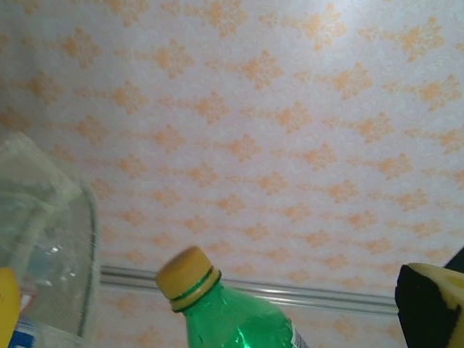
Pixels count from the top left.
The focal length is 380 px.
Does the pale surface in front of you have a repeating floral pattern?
Yes, the pale surface has a repeating floral pattern.
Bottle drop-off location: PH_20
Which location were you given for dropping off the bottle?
The bottle's drop-off location is PH_20.
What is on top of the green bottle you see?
An orange-yellow cap is on top of the green bottle.
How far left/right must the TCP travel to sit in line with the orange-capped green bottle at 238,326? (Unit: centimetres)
1.5 centimeters to the right.
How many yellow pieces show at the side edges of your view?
Two yellow pieces.
